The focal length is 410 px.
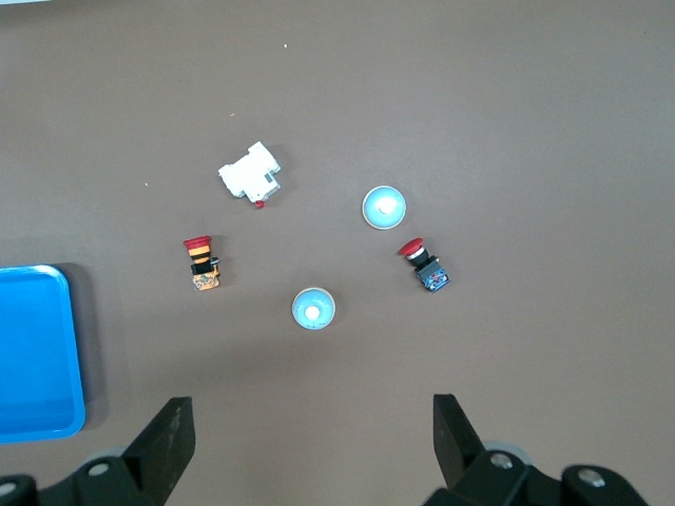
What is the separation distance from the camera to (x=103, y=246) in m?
0.619

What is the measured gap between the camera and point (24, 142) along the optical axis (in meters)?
0.609

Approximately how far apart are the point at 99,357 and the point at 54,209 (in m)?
0.238

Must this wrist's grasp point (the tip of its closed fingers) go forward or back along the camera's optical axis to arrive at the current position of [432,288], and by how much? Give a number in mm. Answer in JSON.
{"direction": "forward", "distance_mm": 432}

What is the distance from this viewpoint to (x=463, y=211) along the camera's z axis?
615mm

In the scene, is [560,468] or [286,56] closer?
[286,56]

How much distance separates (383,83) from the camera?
603 millimetres

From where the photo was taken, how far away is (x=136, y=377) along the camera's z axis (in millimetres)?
632

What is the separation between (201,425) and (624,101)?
0.812 meters

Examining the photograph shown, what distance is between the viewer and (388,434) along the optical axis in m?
0.638

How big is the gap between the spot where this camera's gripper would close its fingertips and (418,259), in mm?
450

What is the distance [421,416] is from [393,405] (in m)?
0.047

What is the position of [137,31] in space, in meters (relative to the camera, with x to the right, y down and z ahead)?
(-0.300, -0.332, 0.599)

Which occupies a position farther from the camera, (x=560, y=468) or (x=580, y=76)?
(x=560, y=468)

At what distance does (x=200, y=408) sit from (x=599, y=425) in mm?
626

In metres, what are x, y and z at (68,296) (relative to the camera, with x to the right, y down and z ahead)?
(-0.398, 0.062, 0.593)

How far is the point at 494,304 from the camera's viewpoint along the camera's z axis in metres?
0.623

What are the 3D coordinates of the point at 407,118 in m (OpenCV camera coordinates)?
(0.101, -0.203, 0.606)

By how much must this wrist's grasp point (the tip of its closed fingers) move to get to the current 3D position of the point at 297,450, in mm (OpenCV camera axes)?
(-55, 249, 476)

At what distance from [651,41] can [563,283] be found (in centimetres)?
37.5

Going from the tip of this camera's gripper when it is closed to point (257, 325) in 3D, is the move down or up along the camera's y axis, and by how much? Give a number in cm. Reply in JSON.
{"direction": "down", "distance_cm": 4.9}

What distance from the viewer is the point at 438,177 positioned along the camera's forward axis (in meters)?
0.612

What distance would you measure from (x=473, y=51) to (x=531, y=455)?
0.629 metres

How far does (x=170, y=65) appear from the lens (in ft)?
1.976
